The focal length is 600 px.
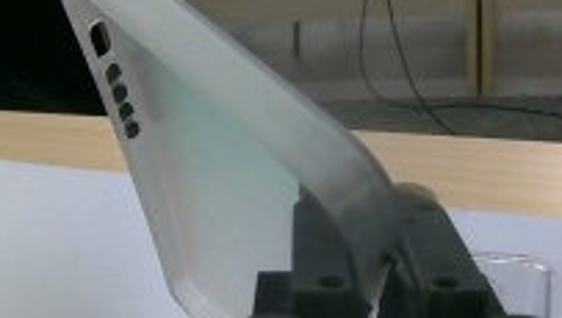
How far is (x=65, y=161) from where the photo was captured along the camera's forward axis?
22.73 inches

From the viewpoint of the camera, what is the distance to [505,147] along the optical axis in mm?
456

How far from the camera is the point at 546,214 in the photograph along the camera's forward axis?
39.6 cm

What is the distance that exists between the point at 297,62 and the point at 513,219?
1.66 metres

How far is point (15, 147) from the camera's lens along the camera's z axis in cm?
61.7

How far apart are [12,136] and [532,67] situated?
144.4 cm

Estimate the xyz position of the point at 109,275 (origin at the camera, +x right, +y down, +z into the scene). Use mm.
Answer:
(-116, 80, 410)

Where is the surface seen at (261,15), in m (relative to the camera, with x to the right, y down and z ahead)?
(-0.048, -0.376, 1.625)

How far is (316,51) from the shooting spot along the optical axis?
78.19 inches

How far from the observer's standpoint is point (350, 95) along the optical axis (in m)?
1.78

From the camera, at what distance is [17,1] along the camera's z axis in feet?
4.04

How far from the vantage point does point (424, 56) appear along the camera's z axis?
1713 mm

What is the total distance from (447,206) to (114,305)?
0.775 feet

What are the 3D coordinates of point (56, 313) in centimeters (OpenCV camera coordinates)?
(-14.6, 10.2, 39.3)

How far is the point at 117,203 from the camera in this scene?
470mm
